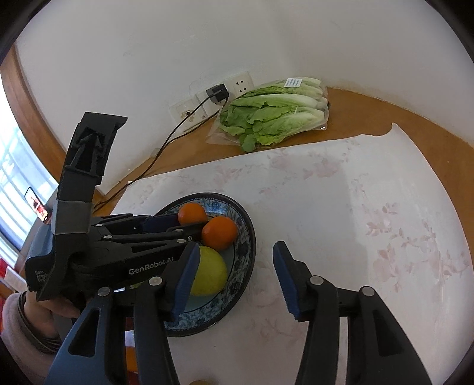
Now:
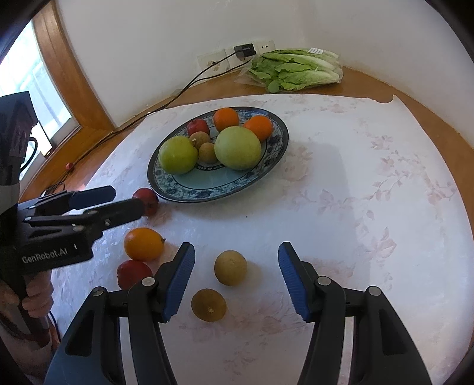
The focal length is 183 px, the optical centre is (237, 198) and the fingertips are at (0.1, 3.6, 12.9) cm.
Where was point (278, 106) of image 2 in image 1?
[255, 175]
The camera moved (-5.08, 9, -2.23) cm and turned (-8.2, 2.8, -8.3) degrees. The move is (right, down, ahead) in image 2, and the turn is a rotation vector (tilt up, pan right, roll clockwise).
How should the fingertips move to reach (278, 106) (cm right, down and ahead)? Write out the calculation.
Same point in image 1: (255, 175)
Lens distortion: too large to triangulate
Estimated depth: about 27.1 cm
Right of the camera: about 6.9 cm
Down from the camera: about -15.2 cm
Offset = (right, down, depth) - fingertips = (6.9, -15.2, 27.1) - (0.1, 3.6, 12.9) = (6.8, -18.8, 14.2) cm
Is that point where the fingertips would close? no
